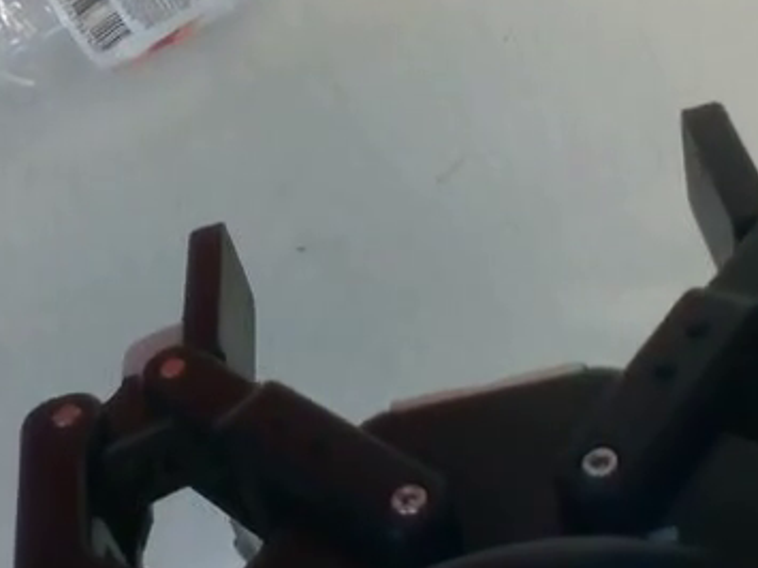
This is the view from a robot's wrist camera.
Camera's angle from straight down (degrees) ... 39 deg
